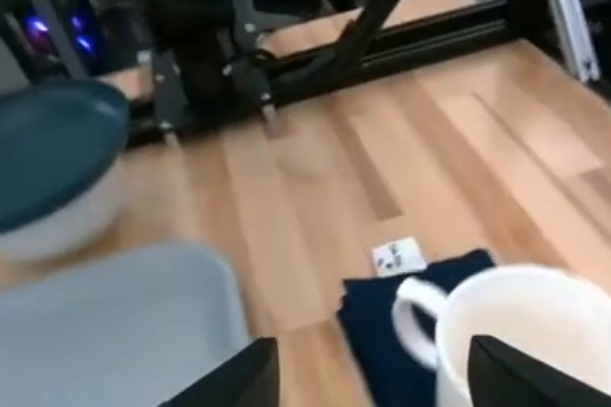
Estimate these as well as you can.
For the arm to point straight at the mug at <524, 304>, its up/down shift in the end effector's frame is 1.9 inches down.
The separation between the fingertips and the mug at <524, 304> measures 6.6 inches.
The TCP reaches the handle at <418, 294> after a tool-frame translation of 1.4 inches right, 2.1 inches down and 6.4 inches forward.
